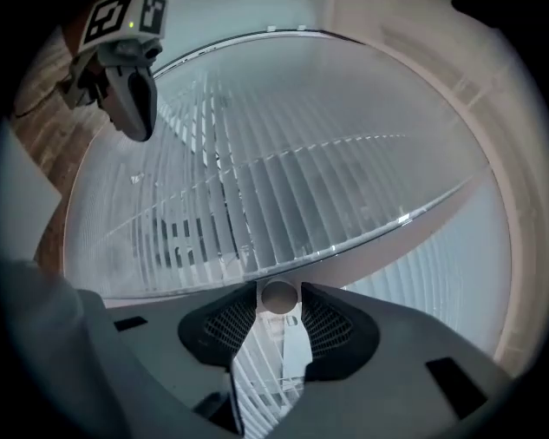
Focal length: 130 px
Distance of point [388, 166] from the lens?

~16.2 centimetres

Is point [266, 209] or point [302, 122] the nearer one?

Point [266, 209]

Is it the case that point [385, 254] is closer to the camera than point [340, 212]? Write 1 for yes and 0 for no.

1

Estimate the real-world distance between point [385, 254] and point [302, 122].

~23.1 centimetres

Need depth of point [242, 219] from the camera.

~15.9 centimetres

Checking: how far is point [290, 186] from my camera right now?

~16.6 centimetres

